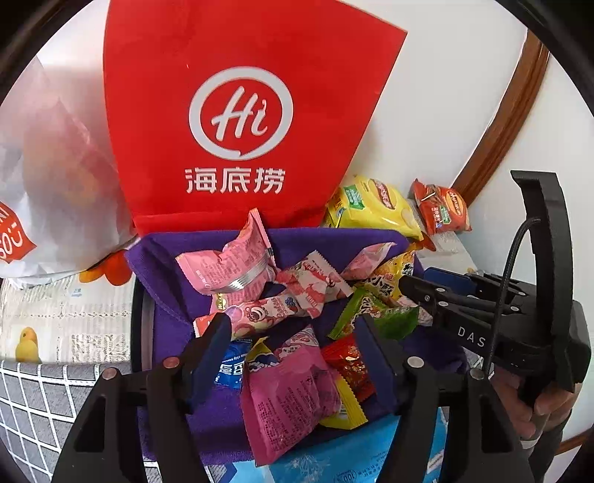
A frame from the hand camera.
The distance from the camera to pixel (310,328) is 0.19 metres.
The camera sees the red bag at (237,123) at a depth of 0.16 metres.
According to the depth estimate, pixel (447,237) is 0.42 metres from the camera.
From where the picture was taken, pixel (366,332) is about 0.10 metres away.
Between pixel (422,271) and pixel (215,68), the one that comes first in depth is pixel (215,68).
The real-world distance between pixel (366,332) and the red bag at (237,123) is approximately 0.17 metres.
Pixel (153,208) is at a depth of 0.20 metres.
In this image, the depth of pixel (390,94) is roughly 0.26 metres.
